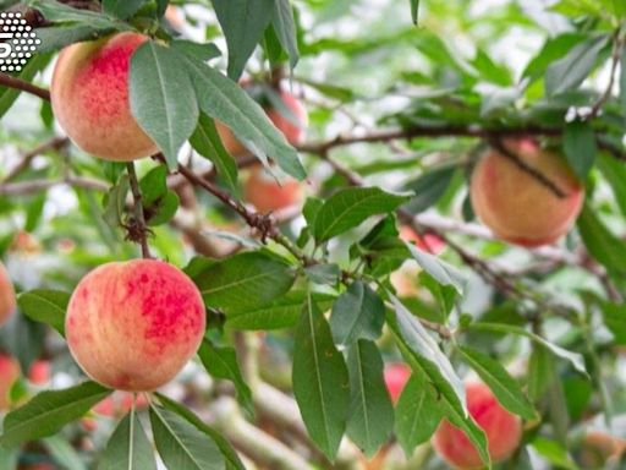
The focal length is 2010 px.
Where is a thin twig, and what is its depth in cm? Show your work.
Location: (139, 214)
Opposite edges: (131, 162), (146, 258)
Apparent size = sqrt((146 - 131)^2 + (258 - 162)^2) = 97 px
True size: about 5.4 cm
Distance = focal length * true size / apparent size = 2010 * 5.4 / 97 = 111.9 cm
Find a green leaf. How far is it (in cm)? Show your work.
Location: (320, 381)
Opposite edges: (308, 296), (331, 459)
Apparent size = sqrt((331 - 308)^2 + (459 - 296)^2) = 165 px
True size: about 9.1 cm
Distance = focal length * true size / apparent size = 2010 * 9.1 / 165 = 110.9 cm
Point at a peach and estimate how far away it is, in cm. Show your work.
Location: (135, 323)
Opposite edges: (70, 348), (201, 299)
Apparent size = sqrt((201 - 70)^2 + (348 - 299)^2) = 140 px
True size: about 7.3 cm
Distance = focal length * true size / apparent size = 2010 * 7.3 / 140 = 104.8 cm
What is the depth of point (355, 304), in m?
1.073
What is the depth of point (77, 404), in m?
1.139
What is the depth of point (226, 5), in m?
1.046
